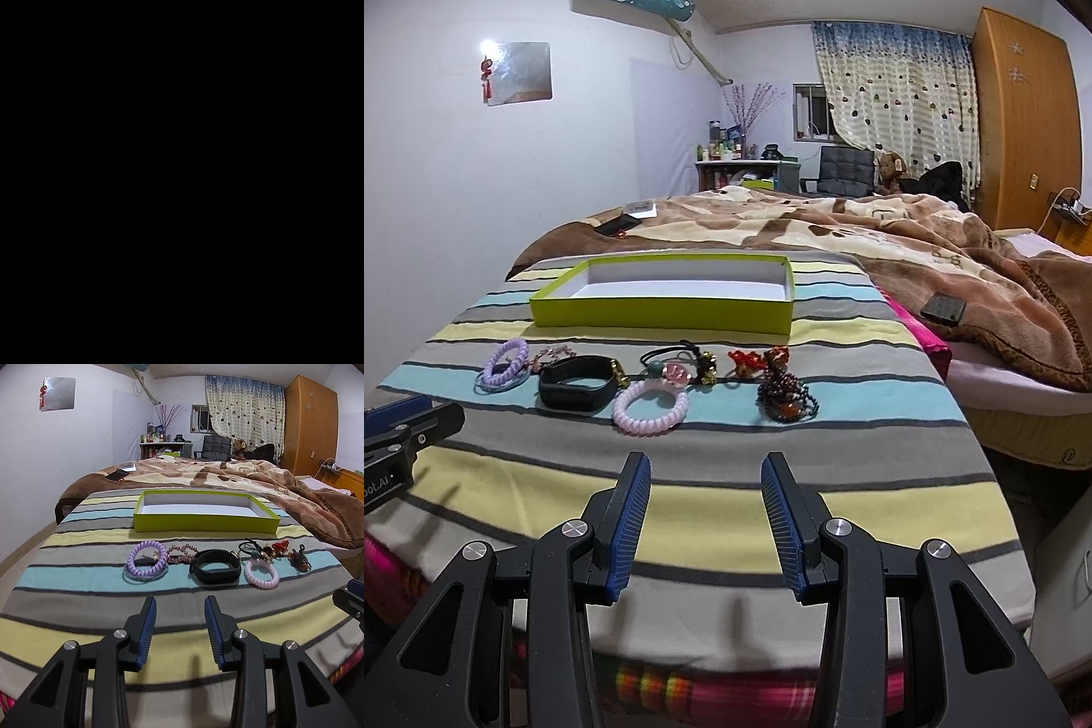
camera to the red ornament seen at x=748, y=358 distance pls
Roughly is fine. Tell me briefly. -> 26 centimeters from the camera.
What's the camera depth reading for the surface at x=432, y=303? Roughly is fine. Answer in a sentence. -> The depth is 110 centimeters.
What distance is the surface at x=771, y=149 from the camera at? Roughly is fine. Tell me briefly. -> Roughly 232 centimeters from the viewpoint.
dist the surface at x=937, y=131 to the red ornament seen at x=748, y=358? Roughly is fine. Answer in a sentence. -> It's about 276 centimeters.
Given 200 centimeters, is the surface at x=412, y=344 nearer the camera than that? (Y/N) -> Y
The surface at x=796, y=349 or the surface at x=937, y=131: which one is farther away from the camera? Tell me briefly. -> The surface at x=937, y=131, I'd say.
